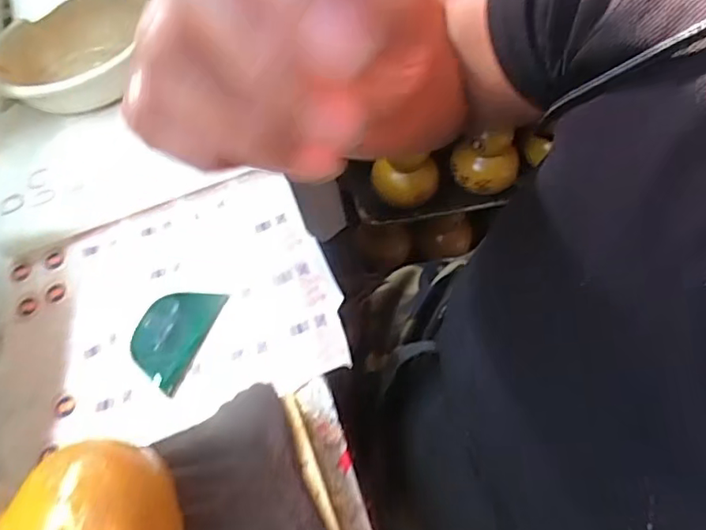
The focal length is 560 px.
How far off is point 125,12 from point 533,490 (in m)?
0.615

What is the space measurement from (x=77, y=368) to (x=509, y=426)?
0.345 m

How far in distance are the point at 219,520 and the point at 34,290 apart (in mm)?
286

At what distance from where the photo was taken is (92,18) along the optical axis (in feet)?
2.015

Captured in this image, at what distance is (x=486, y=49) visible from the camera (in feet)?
1.000

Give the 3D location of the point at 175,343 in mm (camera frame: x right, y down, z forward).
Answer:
(-142, 61, 450)

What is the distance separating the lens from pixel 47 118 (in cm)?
59.0

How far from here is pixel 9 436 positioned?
0.441m

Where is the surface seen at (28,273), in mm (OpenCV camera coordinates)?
(-298, 7, 510)

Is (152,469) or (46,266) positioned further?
(46,266)

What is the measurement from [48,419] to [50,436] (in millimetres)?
15

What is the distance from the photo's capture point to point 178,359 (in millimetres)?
447

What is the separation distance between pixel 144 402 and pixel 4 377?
0.132 m

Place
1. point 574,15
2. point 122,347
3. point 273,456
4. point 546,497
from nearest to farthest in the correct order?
1. point 574,15
2. point 546,497
3. point 273,456
4. point 122,347

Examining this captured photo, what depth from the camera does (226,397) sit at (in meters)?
0.438

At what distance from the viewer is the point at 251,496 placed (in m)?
0.355

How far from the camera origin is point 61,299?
49.4cm

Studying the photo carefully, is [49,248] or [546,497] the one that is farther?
[49,248]

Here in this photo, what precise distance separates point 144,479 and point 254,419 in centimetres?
8.1

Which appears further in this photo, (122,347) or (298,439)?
(122,347)

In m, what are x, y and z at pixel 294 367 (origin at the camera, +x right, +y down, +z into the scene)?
(-0.045, 0.078, 0.439)

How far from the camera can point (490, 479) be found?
365 mm

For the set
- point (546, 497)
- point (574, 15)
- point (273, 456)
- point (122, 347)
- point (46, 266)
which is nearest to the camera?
point (574, 15)
